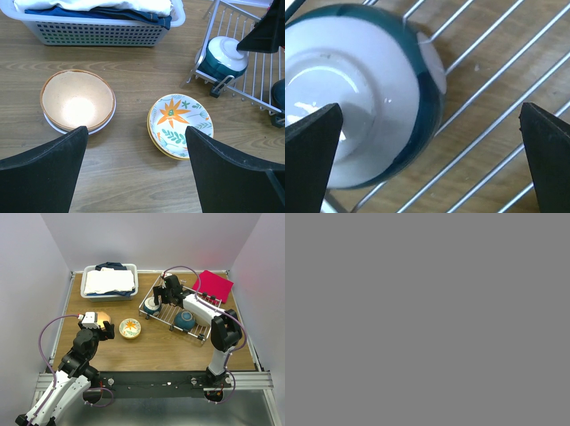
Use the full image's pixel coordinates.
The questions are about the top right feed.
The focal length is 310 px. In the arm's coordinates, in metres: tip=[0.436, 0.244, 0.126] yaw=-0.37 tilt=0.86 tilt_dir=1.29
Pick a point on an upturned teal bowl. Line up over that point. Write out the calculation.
Upturned teal bowl: at (349, 92)
Going straight down, the gripper lands at: (435, 105)
Error right in the image: about -0.039 m
Error up in the image: about 0.010 m
Image right, in the arm's axes = (cos(yaw), sin(yaw)) = (cos(-0.37), sin(-0.37)) = (0.932, -0.362)
Image up, in the arm's axes = (-sin(yaw), cos(yaw)) = (0.362, 0.932)
Move = error right * image right + error up * image up = -0.039 * (0.932, -0.362) + 0.010 * (0.362, 0.932) = (-0.033, 0.023) m
Goal = tip + move = (0.436, 0.244) + (-0.033, 0.023) = (0.403, 0.267) m
Length of the move = sqrt((-0.033)^2 + 0.023^2) = 0.040 m
Lined up before moving (within 0.02 m)? 0.040 >= 0.02, so no
